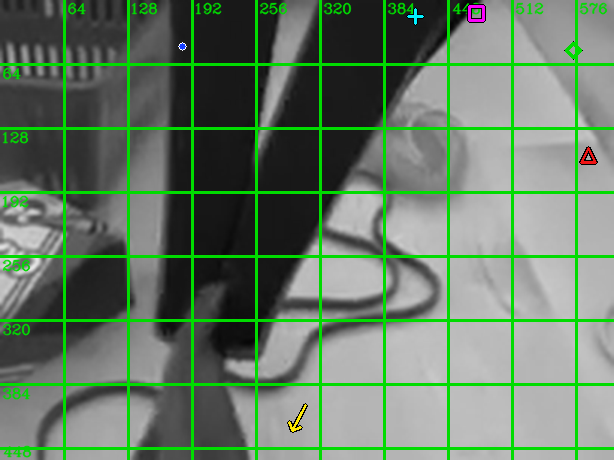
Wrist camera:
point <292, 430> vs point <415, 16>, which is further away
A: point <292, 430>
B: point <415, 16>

A

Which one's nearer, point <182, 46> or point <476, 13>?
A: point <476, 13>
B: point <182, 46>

B

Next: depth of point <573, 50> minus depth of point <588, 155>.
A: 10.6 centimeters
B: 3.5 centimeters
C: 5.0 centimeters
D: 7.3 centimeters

D

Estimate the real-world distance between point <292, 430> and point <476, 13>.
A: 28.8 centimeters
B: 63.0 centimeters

A

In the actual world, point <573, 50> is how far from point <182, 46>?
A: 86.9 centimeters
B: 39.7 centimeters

B

